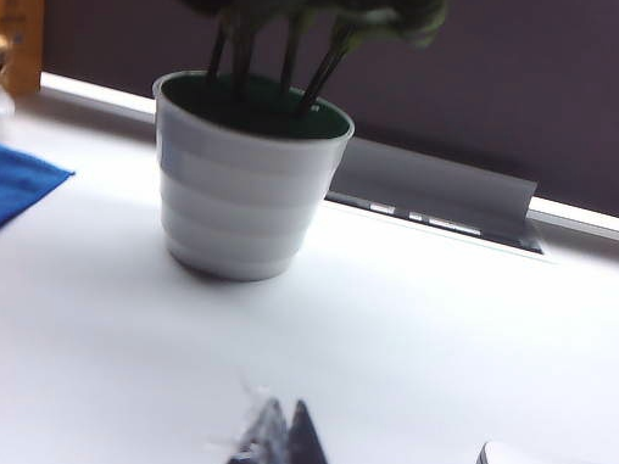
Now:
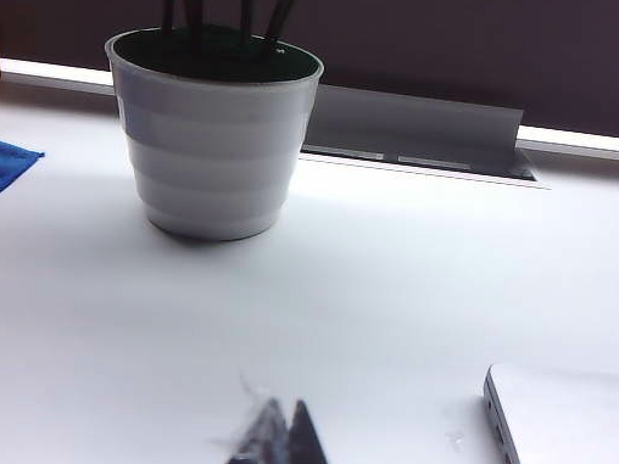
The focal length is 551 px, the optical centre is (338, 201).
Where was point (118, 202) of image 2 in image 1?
[141, 229]
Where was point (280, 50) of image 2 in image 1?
[316, 107]
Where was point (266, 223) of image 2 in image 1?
[280, 268]
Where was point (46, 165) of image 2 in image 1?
[76, 183]
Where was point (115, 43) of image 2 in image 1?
[162, 84]
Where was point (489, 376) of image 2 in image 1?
[483, 454]
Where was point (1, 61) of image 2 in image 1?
[43, 75]
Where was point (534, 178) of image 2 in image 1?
[541, 251]
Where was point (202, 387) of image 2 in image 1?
[205, 429]
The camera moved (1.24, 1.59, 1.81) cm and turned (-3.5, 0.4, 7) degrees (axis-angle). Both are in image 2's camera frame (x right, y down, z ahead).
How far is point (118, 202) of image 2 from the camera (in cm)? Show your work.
In image 1: (141, 229)
Lens distortion: small
Corrected for the turn = (141, 229) rotated by (3.5, -0.4, -7) degrees = (140, 219)
Parallax in x = 140 − 118 = 22 px
Pixels from centre = 140 − 338 = -198 px
Depth = (focal length × move right − pixels from centre × move ahead) ÷ parallax = (551 × 1.24 − (-198) × 1.81) ÷ 22 = (683.24 − (-358.38)) ÷ 22 = 1041.62 ÷ 22 = 47.3 cm
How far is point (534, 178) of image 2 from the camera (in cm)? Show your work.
In image 1: (541, 251)
Lens distortion: small
Corrected for the turn = (541, 251) rotated by (3.5, -0.4, -7) degrees = (539, 192)
Parallax in y = 192 − 178 = 14 px
Pixels from centre = 192 − 201 = -9 px
Depth = (focal length × move down − pixels from centre × move ahead) ÷ parallax = (551 × 1.59 − (-9) × 1.81) ÷ 14 = (876.09 − (-16.29)) ÷ 14 = 892.38 ÷ 14 = 63.7 cm
